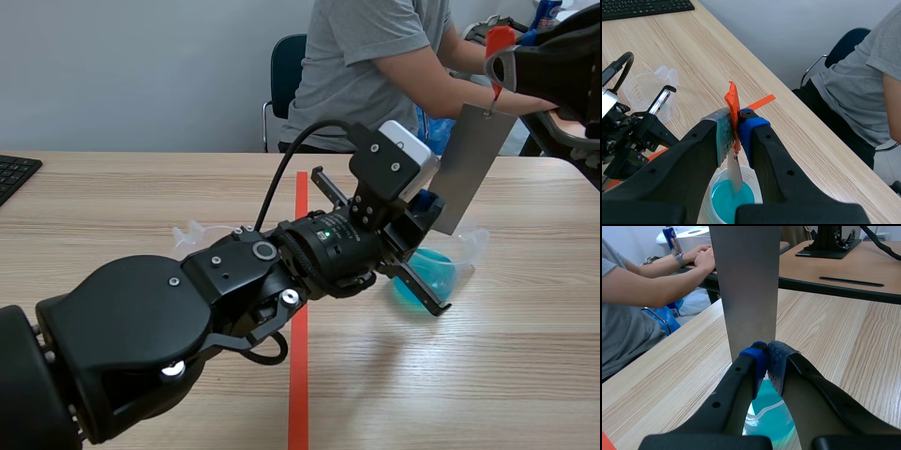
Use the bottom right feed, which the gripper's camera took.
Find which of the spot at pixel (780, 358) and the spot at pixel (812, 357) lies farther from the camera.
The spot at pixel (812, 357).
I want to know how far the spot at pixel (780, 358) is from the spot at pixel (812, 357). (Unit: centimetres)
Around 24.7 cm.
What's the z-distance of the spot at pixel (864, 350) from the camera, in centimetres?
Around 32.8 cm.
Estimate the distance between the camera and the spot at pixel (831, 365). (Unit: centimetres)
Around 31.5 cm.
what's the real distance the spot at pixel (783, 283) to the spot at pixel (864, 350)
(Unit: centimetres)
Around 37.4 cm.
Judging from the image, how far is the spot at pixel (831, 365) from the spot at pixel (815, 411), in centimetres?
Around 26.1 cm.
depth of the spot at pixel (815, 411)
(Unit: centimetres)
Around 7.8 cm.
